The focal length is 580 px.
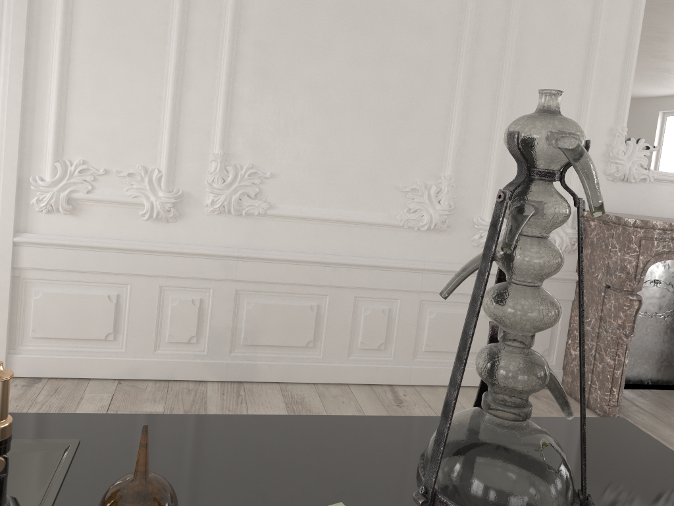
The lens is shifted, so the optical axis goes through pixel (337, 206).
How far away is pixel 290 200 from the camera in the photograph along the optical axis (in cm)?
347

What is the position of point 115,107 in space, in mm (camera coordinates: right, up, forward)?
(-1220, 543, 3206)

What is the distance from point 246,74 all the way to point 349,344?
5.77 feet

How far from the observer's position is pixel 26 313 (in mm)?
3222

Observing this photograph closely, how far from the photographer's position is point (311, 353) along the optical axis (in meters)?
3.60

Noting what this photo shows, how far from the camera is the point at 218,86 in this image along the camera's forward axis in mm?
3304

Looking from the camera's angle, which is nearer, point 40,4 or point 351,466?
point 351,466

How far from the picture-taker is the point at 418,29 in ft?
11.6

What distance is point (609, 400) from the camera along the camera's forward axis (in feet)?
11.8

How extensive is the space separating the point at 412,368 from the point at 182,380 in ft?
4.68

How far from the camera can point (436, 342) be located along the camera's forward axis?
375 centimetres

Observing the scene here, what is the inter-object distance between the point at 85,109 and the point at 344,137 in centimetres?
146

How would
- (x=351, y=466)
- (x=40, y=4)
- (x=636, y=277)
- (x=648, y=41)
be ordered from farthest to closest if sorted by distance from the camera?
(x=648, y=41)
(x=636, y=277)
(x=40, y=4)
(x=351, y=466)

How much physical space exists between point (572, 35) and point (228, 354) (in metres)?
2.95

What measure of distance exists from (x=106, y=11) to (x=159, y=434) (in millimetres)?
2715

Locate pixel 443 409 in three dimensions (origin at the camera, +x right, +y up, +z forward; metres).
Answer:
(0.14, -0.27, 0.79)

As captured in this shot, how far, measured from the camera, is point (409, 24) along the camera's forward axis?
138 inches

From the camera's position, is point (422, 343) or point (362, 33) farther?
point (422, 343)

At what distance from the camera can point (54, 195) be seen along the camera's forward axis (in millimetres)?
3142

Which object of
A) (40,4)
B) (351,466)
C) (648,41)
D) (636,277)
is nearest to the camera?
(351,466)

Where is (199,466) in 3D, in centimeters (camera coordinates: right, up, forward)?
(-23, -43, 96)

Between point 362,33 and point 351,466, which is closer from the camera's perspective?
point 351,466

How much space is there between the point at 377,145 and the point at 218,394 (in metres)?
1.73
